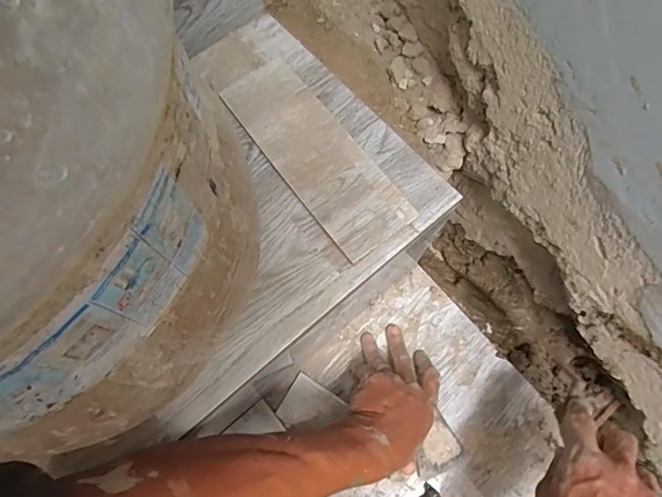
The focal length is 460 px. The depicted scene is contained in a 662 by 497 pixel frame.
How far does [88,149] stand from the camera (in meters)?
0.105

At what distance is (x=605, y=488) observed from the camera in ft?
1.063

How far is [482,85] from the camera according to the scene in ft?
1.151

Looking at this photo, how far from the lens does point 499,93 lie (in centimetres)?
33.2

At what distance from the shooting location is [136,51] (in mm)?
111

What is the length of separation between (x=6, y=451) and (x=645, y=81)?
35.4cm

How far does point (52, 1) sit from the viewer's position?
0.088 metres

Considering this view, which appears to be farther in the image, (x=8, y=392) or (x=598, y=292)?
(x=598, y=292)

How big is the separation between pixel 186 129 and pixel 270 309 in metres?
0.189

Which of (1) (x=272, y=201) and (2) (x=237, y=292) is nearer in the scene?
(2) (x=237, y=292)

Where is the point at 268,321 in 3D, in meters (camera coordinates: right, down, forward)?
(-0.045, 0.053, 0.335)

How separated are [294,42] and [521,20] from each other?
0.210 m

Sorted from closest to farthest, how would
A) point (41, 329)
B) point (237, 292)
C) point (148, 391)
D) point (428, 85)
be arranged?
1. point (41, 329)
2. point (148, 391)
3. point (237, 292)
4. point (428, 85)

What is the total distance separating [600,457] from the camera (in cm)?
33.7

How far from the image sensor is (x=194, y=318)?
0.214 meters

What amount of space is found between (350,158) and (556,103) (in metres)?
0.150

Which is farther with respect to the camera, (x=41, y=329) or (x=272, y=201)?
(x=272, y=201)

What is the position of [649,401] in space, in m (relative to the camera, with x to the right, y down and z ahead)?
(0.306, 0.147, 0.441)

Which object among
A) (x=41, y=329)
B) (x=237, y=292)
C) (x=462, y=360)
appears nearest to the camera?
(x=41, y=329)

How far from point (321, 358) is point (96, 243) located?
412 millimetres

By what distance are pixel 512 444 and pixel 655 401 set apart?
0.142 metres

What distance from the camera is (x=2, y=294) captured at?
0.332 feet

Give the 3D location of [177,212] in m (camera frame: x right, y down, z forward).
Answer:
(-0.058, -0.014, 0.173)
